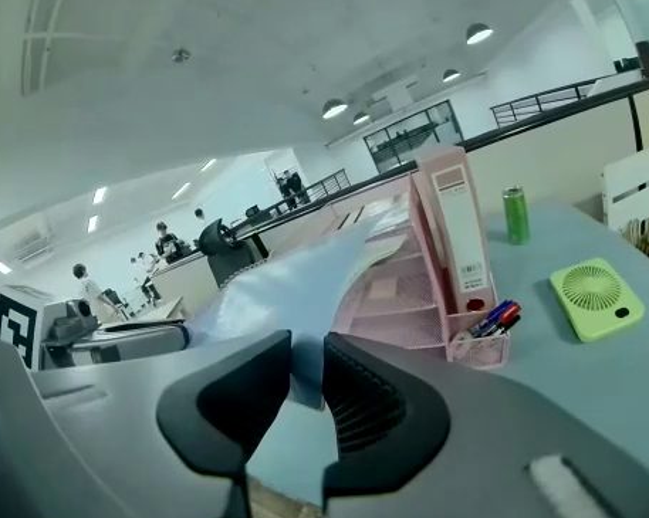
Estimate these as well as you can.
Query: What's the camera depth reading for pixel (395, 84)? (in meters) Tell me briefly.
Result: Depth: 4.50 m.
Query: Please estimate how far pixel (412, 381) lies from pixel (494, 146). (in meters) Tell me briefly.
Result: Straight line: 0.83 m.
Query: depth from camera for pixel (412, 381)
(in meters) Tell me briefly.
Result: Pixel (412, 381) sits about 0.07 m away.
Query: Compute the depth of pixel (181, 295) in camera coordinates. (in meters) Tell me briefly.
Result: 1.68 m.
